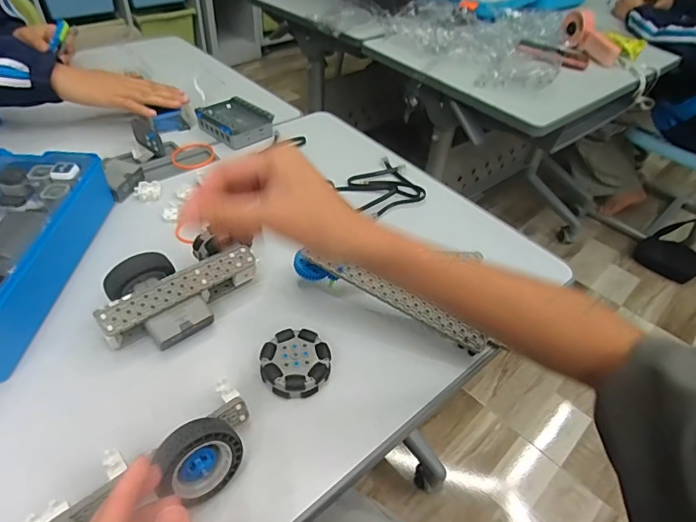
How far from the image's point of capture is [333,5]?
44.07 inches

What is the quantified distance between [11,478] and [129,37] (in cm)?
112.3

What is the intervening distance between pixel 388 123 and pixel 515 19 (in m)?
0.52

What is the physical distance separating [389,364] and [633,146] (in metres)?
1.51

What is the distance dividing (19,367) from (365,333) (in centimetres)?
31.0

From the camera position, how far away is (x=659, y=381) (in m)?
0.29

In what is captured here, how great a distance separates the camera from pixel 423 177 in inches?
25.10

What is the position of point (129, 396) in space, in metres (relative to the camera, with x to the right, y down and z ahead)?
(-0.190, 0.117, 0.390)

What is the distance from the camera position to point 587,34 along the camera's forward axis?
3.443 ft

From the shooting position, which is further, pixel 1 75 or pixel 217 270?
pixel 1 75

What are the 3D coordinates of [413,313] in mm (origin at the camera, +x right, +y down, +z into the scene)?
(64, 51, 439)

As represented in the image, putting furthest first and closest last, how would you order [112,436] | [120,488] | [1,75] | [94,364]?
[1,75], [94,364], [112,436], [120,488]

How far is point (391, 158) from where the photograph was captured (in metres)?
0.67

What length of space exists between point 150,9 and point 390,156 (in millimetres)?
1884

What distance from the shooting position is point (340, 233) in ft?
1.02

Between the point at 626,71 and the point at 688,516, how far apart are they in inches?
41.46

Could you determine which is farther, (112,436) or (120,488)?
(112,436)

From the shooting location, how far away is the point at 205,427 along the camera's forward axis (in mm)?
313

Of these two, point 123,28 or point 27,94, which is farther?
point 123,28

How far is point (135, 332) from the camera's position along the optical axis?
0.42 meters

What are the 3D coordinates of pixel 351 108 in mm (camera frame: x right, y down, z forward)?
(13, -538, 1585)

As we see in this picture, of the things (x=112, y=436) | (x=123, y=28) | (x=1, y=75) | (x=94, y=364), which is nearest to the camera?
(x=112, y=436)

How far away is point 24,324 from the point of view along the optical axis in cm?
40.6
